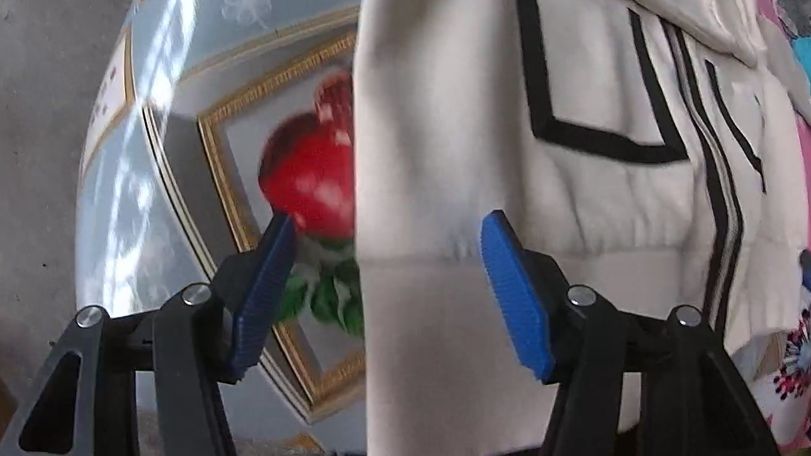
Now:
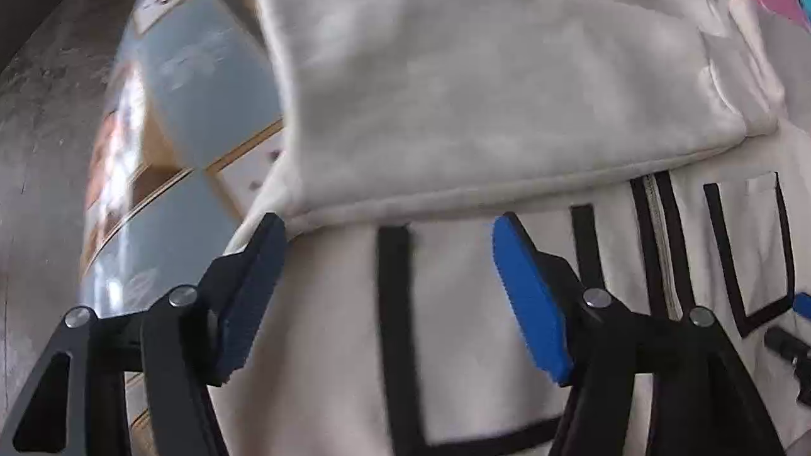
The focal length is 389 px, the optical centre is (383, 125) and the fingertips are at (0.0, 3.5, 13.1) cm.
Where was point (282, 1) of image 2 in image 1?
out of view
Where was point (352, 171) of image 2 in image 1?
out of view
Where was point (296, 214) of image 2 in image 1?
out of view
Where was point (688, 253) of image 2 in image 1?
[701, 96]
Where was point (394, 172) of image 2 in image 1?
out of view
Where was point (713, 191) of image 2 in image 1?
[711, 69]
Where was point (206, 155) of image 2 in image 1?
out of view
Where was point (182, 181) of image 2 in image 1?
out of view
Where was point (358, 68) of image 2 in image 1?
out of view
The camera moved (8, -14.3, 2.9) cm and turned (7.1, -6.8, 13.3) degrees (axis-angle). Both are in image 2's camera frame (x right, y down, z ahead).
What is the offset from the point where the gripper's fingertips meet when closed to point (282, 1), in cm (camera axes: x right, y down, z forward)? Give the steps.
Match in image 1: out of view, so can't triangulate
Depth by eye ≈ 25.0 cm
Right of the camera ≈ -6.9 cm
Down from the camera ≈ -8.5 cm
Offset = (right, down, depth) - fingertips = (-6.9, -8.5, 25.0) - (0.0, 3.5, 13.1) = (-6.9, -12.0, 11.9) cm
Between the fingers? no
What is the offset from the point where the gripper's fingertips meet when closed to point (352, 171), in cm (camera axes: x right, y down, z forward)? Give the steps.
Match in image 1: out of view, so can't triangulate
Depth by eye ≈ 18.3 cm
Right of the camera = (x - centre x) · depth / focal length = (352 - 383) · 18.3 / 389 = -1.5 cm
Down from the camera = (y - centre y) · depth / focal length = (171 - 125) · 18.3 / 389 = 2.2 cm
Offset = (right, down, depth) - fingertips = (-1.5, 2.2, 18.3) - (0.0, 3.5, 13.1) = (-1.5, -1.3, 5.2) cm
Between the fingers? no
